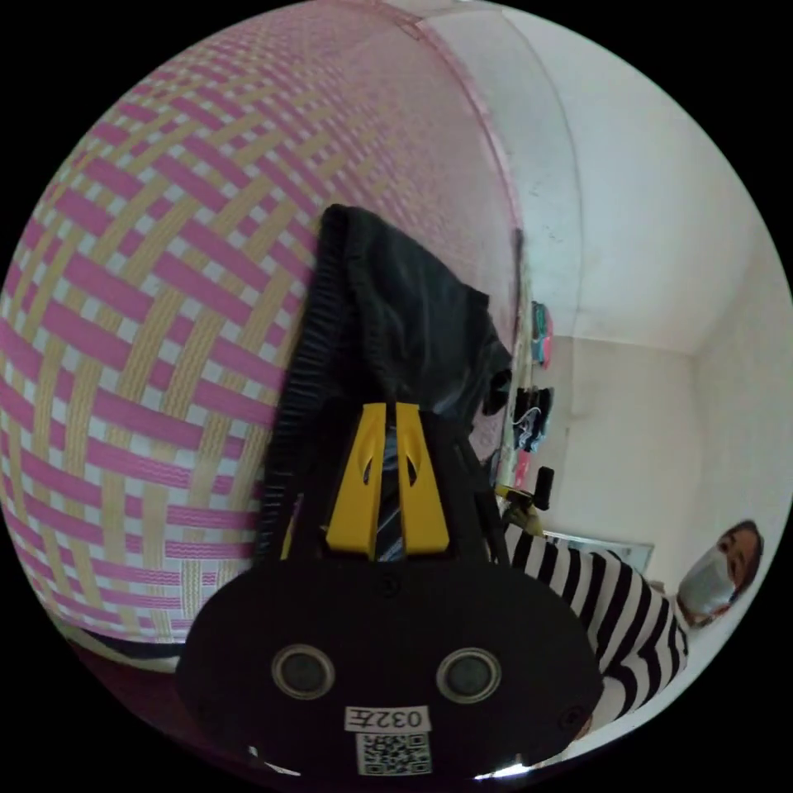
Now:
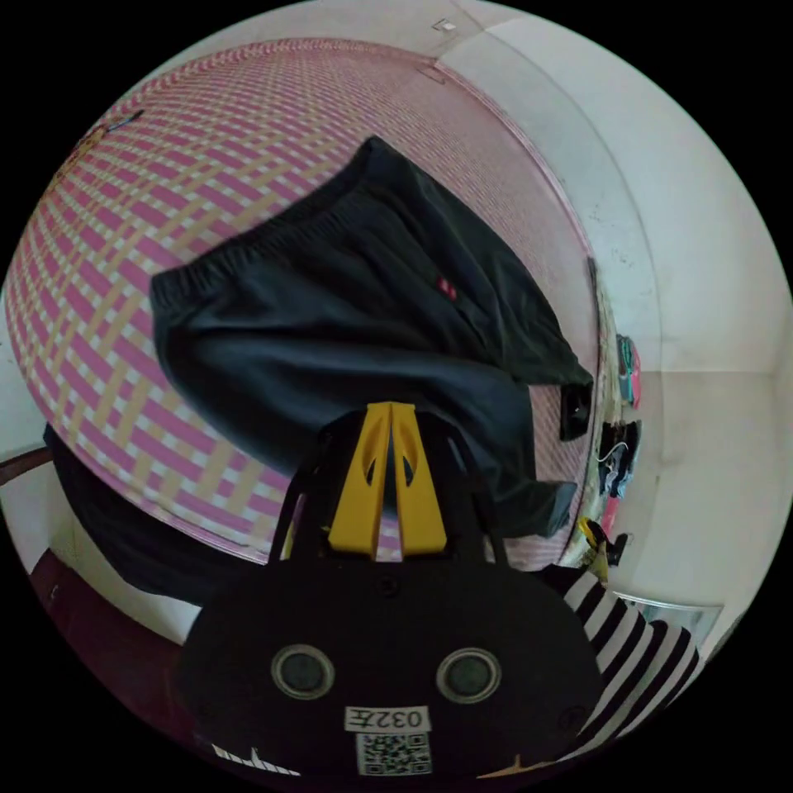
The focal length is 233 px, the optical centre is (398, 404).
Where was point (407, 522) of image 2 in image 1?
on the gripper
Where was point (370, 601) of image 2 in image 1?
on the gripper
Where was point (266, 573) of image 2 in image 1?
on the gripper
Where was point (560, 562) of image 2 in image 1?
hidden
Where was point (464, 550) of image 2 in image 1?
on the gripper
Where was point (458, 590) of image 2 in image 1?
on the gripper
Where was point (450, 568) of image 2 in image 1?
on the gripper
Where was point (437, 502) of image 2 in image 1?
on the gripper
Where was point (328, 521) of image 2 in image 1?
on the gripper
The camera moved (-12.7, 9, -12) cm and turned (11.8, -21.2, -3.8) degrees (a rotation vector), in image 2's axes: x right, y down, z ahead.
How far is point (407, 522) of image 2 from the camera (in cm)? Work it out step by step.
In image 1: it moves with the camera, so can't triangulate
Estimated depth: about 6.7 cm
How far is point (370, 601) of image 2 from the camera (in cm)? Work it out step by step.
In image 1: it moves with the camera, so can't triangulate
Estimated depth: about 4.2 cm
